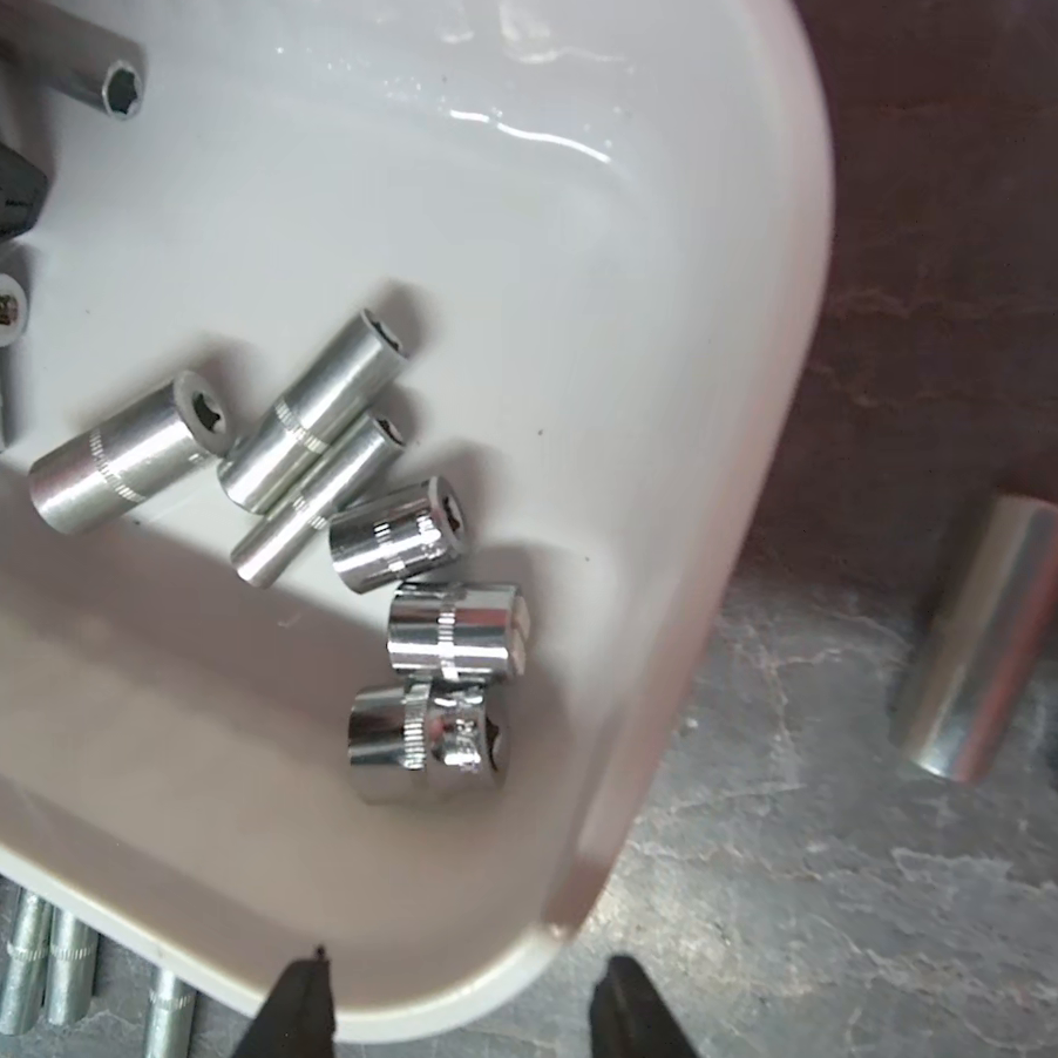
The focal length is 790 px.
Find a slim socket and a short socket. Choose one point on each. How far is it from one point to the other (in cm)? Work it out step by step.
Slim socket: pixel (366, 448), depth ≈ 17.1 cm
Short socket: pixel (163, 434), depth ≈ 17.9 cm
Difference in the image plane ≈ 4.7 cm
Depth difference = 17.9 - 17.1 = 0.8 cm
Distance = √(difference in the image plane² + depth difference²) = √(4.7² + 0.8²) = 4.8 cm
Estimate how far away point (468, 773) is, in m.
0.165
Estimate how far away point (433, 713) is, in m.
0.166
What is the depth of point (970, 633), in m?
0.139
